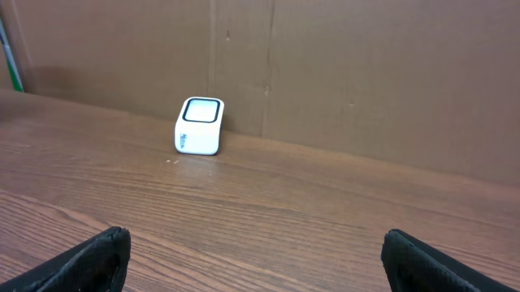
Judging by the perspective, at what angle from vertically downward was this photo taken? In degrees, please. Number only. 65
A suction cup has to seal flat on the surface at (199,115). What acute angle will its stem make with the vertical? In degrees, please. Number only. 20
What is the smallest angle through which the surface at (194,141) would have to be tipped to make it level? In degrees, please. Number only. 88
